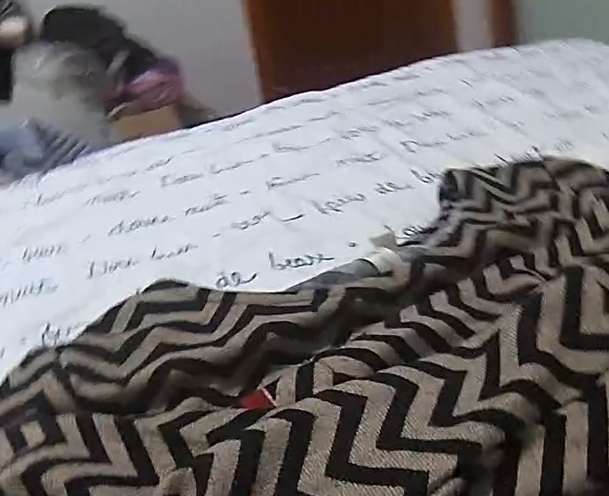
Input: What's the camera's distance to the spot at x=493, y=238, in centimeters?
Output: approx. 35.7 cm
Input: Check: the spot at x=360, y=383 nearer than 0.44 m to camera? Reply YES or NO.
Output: YES
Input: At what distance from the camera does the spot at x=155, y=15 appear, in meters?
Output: approx. 2.344 m
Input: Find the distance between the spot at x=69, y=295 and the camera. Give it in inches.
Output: approx. 15.9 in
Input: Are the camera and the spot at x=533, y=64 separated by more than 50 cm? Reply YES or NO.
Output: YES
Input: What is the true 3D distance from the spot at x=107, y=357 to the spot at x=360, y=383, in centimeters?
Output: approx. 12.3 cm
